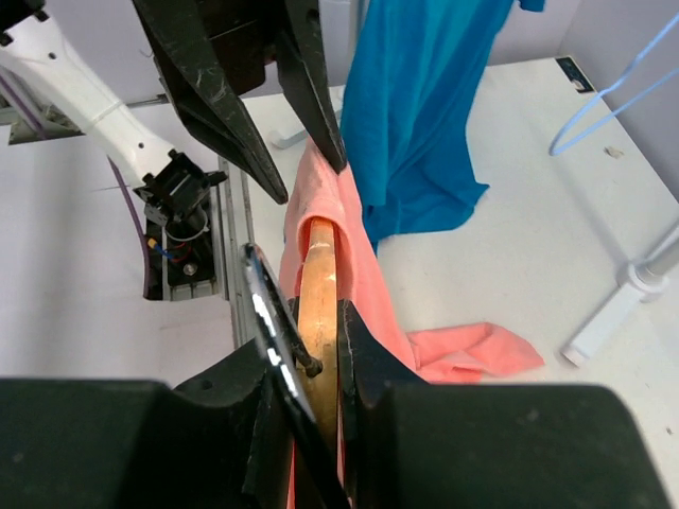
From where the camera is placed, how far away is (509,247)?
64.5 centimetres

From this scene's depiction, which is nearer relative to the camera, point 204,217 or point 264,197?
point 204,217

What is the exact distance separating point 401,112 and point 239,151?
0.898ft

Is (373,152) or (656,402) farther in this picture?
(656,402)

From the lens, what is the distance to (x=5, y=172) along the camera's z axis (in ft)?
2.357

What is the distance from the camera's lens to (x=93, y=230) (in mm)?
661

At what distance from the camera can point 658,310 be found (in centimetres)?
59.5

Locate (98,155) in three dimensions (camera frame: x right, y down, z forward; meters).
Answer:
(-0.433, -0.189, 0.737)

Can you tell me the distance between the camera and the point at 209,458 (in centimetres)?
4.7

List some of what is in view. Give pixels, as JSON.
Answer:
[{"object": "shirt", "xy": [365, 266]}, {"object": "metal hook", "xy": [263, 318]}]

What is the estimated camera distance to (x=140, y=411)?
0.033m

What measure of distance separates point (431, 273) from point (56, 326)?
21.49 inches

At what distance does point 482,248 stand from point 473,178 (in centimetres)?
13.0

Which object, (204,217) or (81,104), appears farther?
(204,217)

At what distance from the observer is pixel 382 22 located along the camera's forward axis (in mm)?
337

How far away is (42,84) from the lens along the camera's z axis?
0.434 metres

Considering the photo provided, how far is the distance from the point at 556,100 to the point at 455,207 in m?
0.363

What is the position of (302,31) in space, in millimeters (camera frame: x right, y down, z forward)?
(-18, -115, 206)
